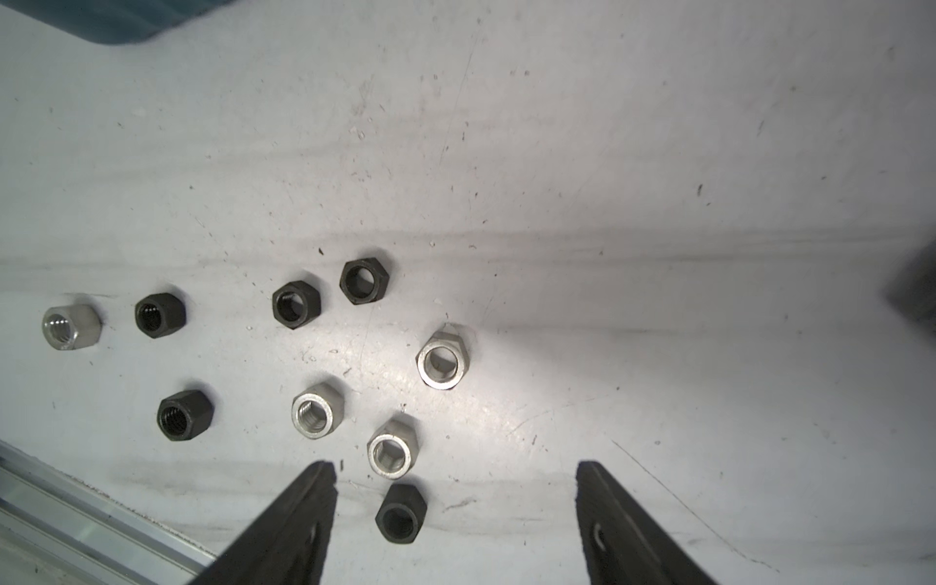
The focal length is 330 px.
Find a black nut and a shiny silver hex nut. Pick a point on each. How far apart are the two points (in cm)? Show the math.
Black nut: at (186, 411), depth ≈ 17.8 cm
Shiny silver hex nut: at (317, 405), depth ≈ 17.9 cm
Offset across the image ≈ 7.0 cm
Depth offset = 17.9 - 17.8 = 0.1 cm
Straight-line distance = √(offset across the image² + depth offset²) = √(7.0² + 0.1²) = 7.0 cm
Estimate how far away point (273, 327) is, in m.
0.180
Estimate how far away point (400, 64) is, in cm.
15.6
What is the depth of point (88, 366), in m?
0.201
